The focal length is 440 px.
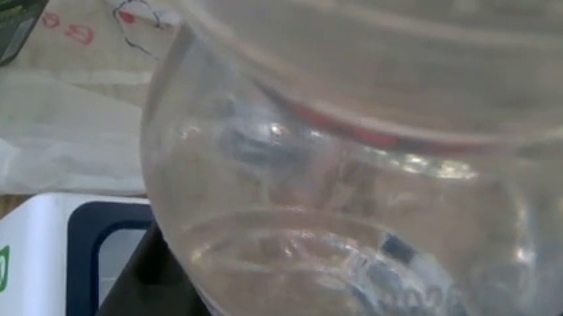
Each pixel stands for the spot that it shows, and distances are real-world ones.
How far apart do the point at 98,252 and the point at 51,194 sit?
2.9 centimetres

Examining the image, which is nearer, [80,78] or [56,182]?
[56,182]

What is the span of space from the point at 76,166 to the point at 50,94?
0.259ft

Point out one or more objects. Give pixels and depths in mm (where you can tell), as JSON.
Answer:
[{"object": "clear bottle", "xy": [400, 187]}, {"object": "scanner", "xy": [40, 307], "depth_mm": 153}]

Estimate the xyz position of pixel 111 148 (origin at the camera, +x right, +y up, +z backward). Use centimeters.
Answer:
(-7.9, 0.4, -20.4)

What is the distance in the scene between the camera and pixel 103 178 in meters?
0.195

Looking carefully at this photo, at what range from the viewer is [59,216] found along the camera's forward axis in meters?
0.168

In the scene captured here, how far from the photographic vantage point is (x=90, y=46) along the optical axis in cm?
27.2

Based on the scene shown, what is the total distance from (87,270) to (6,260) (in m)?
0.036

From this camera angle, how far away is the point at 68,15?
0.270m

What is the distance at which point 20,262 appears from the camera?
16.3 centimetres

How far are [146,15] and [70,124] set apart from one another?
10.6 cm

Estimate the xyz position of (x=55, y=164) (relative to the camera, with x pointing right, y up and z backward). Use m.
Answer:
(-0.094, -0.003, -0.182)

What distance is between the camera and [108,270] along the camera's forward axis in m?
0.166

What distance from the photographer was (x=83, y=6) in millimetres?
278

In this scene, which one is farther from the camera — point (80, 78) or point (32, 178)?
point (80, 78)

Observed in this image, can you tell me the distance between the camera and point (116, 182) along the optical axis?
0.198m
